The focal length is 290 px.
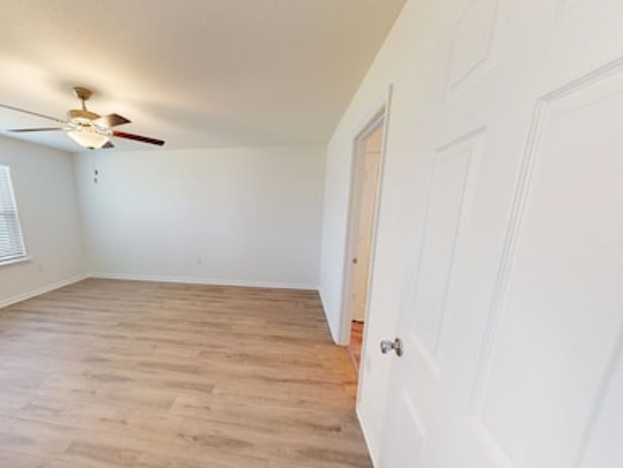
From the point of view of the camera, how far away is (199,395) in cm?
193

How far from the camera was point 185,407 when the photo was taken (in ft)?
5.92

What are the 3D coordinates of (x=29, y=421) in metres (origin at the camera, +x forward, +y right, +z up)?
(1.50, -1.84, -1.21)

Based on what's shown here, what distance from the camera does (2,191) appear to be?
3124mm

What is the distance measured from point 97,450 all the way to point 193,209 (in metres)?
3.39

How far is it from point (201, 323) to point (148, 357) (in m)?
0.75

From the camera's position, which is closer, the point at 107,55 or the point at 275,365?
the point at 107,55

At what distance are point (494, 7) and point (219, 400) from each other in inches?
90.2

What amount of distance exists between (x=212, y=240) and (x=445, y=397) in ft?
13.4

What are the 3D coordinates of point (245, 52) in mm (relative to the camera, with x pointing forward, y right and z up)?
(1656, -425, 1015)

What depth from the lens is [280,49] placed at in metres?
1.66

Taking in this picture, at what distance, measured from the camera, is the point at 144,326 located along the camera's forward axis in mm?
2840

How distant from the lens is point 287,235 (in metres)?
4.35

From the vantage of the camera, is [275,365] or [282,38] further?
[275,365]

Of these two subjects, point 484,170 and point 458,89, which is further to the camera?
point 458,89

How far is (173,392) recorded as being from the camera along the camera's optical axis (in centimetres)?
193

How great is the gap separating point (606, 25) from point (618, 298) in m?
0.36

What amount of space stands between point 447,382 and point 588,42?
709 millimetres

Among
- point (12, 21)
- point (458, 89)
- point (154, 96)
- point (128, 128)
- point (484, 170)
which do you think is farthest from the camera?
point (128, 128)

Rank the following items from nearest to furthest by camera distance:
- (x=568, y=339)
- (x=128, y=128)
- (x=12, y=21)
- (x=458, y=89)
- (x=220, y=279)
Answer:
(x=568, y=339)
(x=458, y=89)
(x=12, y=21)
(x=128, y=128)
(x=220, y=279)

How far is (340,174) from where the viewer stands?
121 inches

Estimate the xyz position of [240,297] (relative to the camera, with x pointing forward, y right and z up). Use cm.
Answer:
(390, -110, -90)

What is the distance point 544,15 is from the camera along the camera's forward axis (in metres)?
0.60
